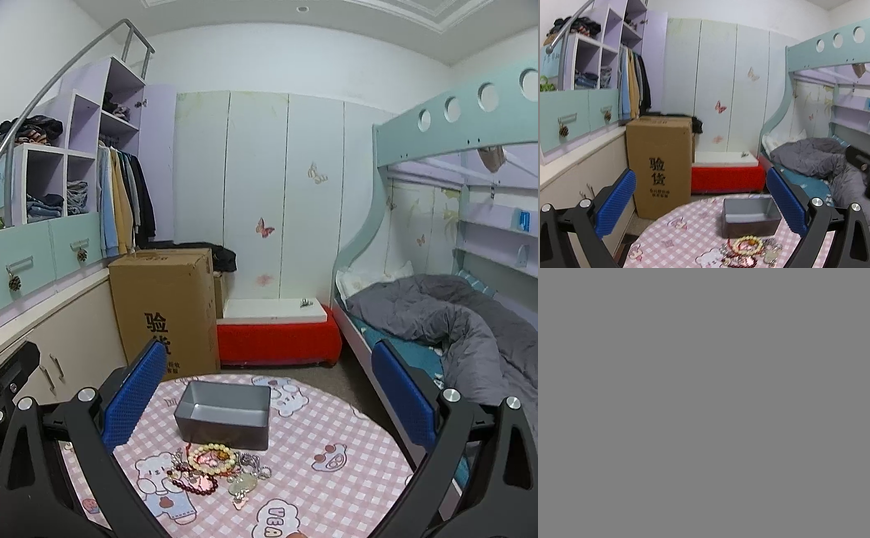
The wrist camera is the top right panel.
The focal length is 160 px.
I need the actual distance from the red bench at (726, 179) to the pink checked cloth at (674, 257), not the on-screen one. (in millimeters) 1265 millimeters
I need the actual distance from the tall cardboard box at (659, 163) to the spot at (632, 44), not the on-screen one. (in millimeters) 1238 millimeters
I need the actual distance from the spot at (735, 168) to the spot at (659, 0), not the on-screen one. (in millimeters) 2020 millimeters
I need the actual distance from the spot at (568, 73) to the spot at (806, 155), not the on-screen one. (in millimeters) 1858 millimeters
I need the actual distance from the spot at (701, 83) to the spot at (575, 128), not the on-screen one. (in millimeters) 1274 millimeters
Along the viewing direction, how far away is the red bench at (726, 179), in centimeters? 150.1 centimeters
